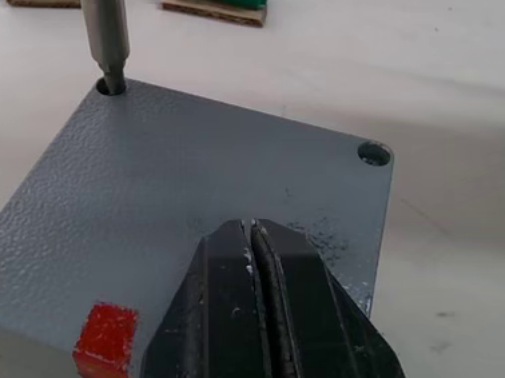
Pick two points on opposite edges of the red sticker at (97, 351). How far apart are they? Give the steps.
Real size ≈ 1.0 cm
Opposite edges: (74, 351), (130, 351)
Apparent size = 130 − 74 = 56 px
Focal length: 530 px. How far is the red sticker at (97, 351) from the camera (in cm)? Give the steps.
Depth = focal length × real size ÷ apparent size = 530 × 1.0 ÷ 56 = 9.5 cm
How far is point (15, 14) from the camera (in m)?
0.245
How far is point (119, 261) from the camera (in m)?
0.107
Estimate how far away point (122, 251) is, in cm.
10.8
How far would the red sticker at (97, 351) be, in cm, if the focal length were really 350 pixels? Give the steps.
Depth = focal length × real size ÷ apparent size = 350 × 1.0 ÷ 56 = 6.2 cm
